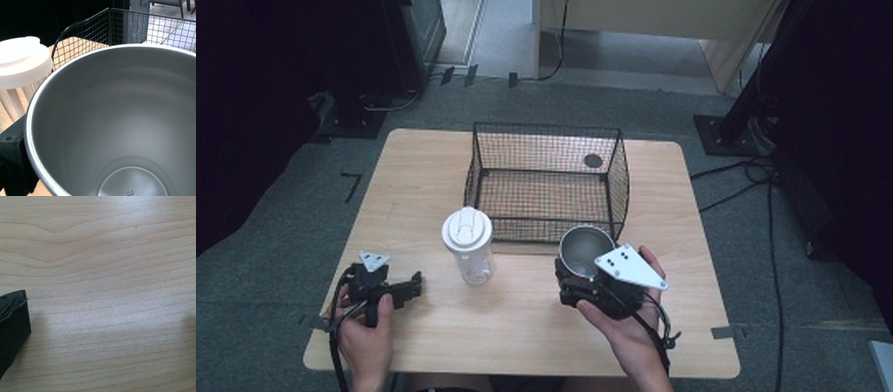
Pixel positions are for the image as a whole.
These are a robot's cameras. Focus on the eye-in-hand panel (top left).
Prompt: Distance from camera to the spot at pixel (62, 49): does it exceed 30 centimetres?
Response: Yes

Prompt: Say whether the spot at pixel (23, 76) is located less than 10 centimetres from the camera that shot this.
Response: No

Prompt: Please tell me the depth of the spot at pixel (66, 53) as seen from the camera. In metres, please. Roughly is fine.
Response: About 0.62 metres from the camera.

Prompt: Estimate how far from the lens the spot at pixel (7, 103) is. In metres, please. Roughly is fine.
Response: Close to 0.24 metres.

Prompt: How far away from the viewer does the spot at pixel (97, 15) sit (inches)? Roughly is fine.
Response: Maybe 15 inches.

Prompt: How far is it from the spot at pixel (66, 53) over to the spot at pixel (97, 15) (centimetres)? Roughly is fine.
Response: Around 26 centimetres.

